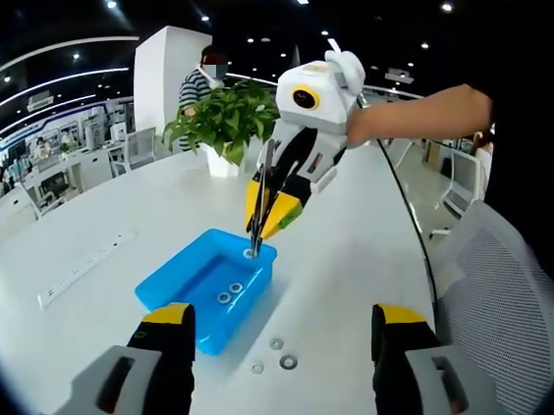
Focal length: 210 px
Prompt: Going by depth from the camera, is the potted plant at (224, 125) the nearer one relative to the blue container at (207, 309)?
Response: no

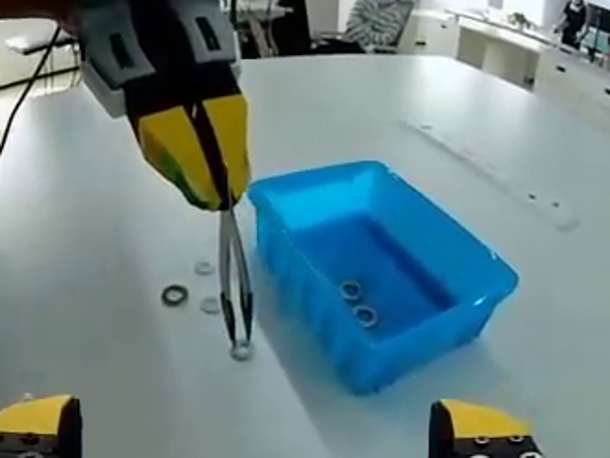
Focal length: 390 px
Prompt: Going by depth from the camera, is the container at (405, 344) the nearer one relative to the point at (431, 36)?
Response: yes

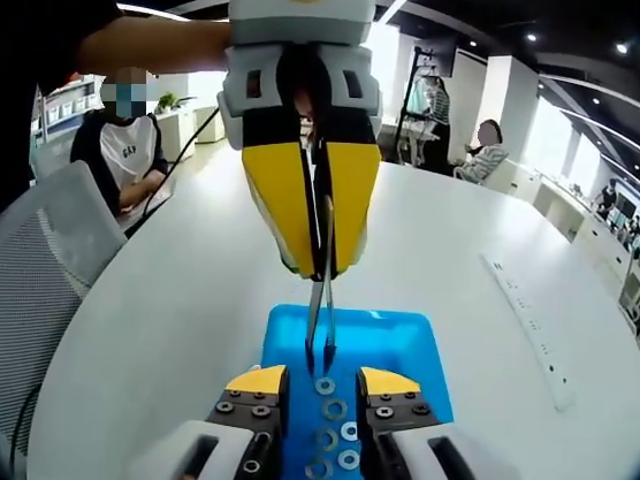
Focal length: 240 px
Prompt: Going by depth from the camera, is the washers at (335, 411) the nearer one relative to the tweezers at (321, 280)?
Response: no

